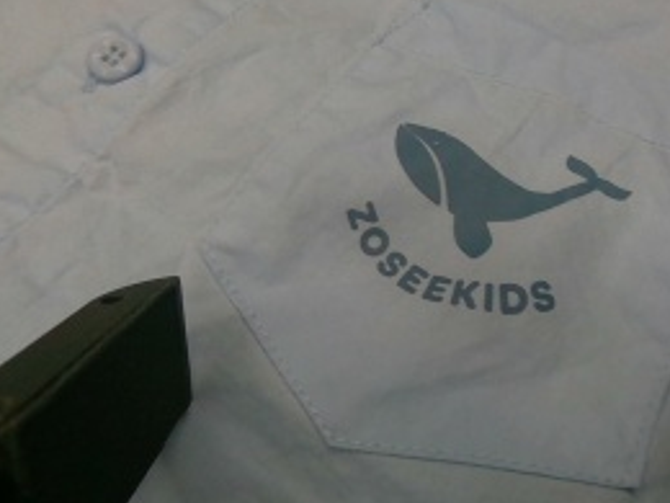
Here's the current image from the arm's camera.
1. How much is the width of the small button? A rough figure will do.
13 mm
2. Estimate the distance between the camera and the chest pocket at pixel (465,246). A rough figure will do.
106 mm
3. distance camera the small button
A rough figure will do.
130 mm
